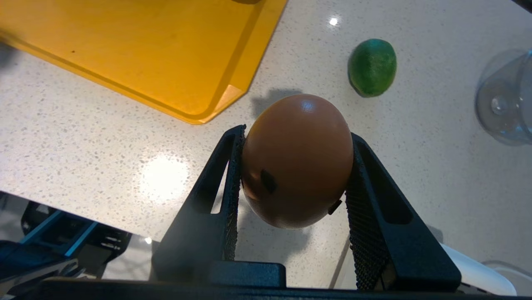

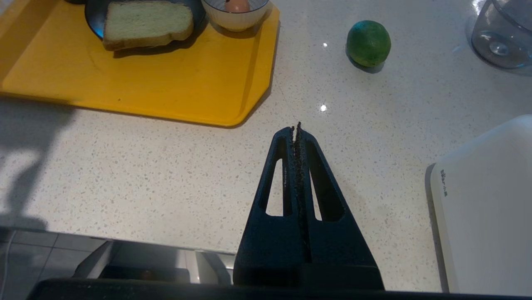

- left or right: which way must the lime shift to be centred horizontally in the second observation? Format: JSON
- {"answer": "left"}
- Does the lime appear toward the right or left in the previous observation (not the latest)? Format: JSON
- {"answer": "right"}
